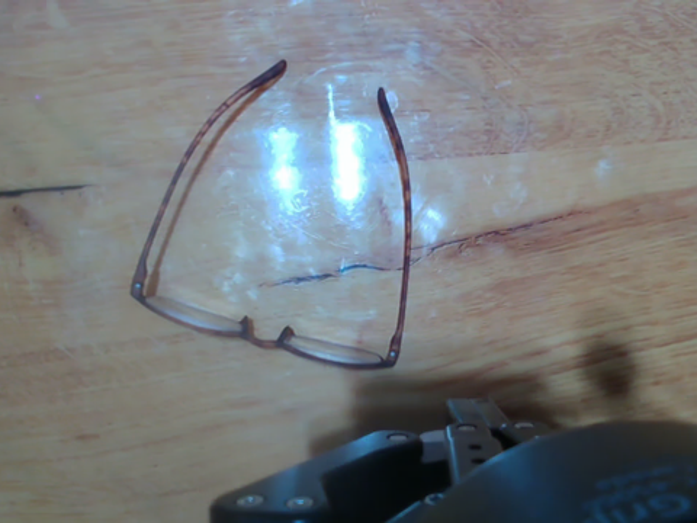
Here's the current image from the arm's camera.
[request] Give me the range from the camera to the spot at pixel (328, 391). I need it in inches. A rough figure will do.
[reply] I'd estimate 13 inches.
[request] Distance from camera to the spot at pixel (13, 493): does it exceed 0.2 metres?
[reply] yes
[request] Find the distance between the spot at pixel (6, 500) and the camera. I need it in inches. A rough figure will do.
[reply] Estimated at 13 inches.
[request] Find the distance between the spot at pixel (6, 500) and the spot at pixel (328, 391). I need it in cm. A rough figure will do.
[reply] Estimated: 17 centimetres.
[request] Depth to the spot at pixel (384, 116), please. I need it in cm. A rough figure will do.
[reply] It's 34 centimetres away.
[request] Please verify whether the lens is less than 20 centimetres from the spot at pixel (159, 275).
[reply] no
